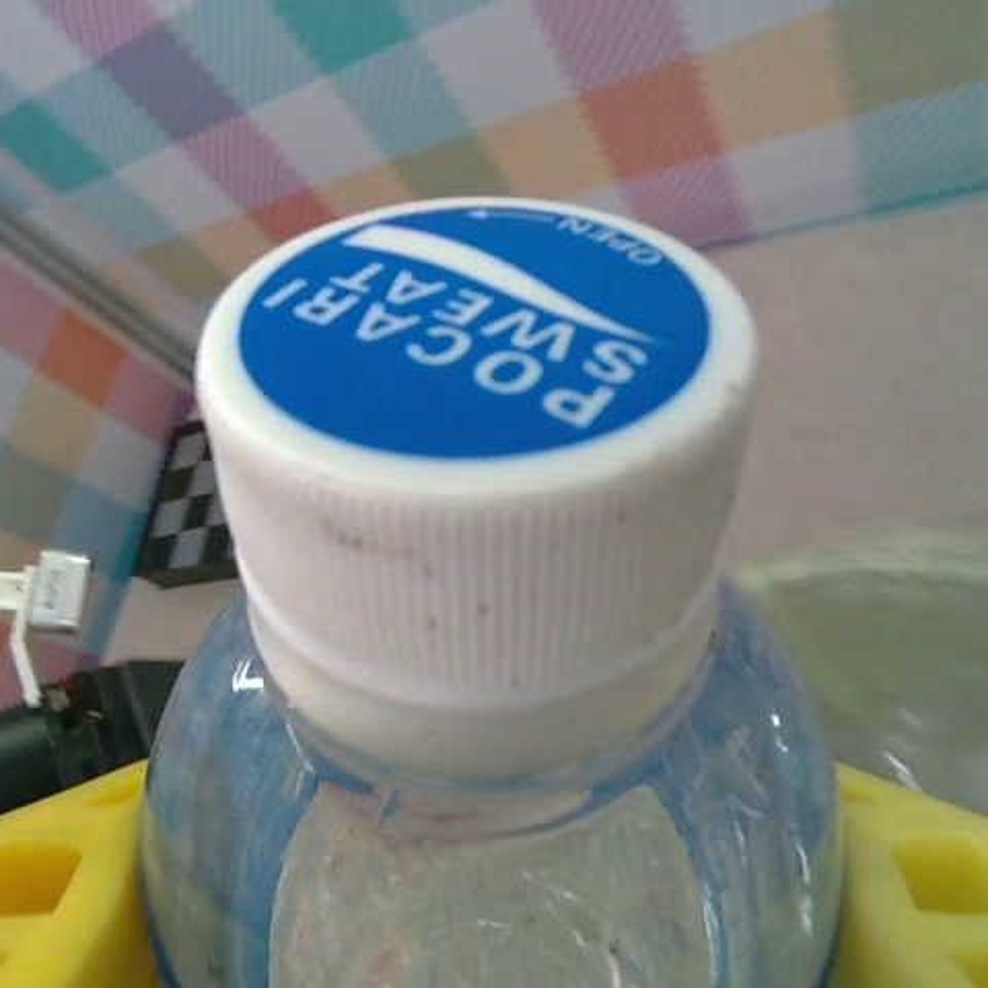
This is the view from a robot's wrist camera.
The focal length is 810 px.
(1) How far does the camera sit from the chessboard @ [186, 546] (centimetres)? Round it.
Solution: 80 centimetres
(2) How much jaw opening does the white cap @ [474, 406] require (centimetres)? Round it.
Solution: 4 centimetres
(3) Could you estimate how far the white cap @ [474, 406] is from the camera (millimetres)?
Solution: 54 millimetres
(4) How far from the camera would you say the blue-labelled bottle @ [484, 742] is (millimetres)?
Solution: 61 millimetres
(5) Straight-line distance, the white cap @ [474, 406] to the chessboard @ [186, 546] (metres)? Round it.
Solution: 0.80 metres
